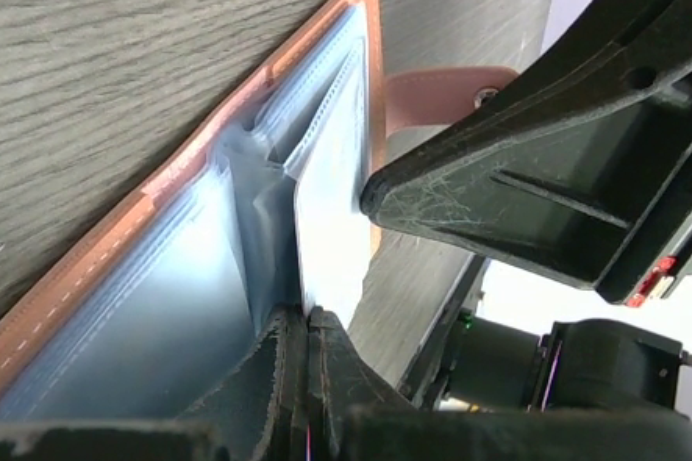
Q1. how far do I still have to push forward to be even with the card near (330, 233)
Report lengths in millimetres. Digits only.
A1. 20

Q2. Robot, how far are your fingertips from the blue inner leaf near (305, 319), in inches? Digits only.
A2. 0.6

